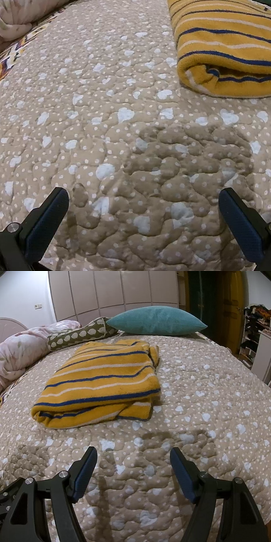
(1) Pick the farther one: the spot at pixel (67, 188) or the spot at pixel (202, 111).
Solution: The spot at pixel (202, 111) is more distant.
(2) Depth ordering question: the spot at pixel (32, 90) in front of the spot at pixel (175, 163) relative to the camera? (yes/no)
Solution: no
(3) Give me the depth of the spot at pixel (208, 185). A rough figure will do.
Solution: 5 inches or so.
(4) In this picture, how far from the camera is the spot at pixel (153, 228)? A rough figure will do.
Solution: 4 inches.
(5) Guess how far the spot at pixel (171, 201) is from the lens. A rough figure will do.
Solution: Close to 5 inches.
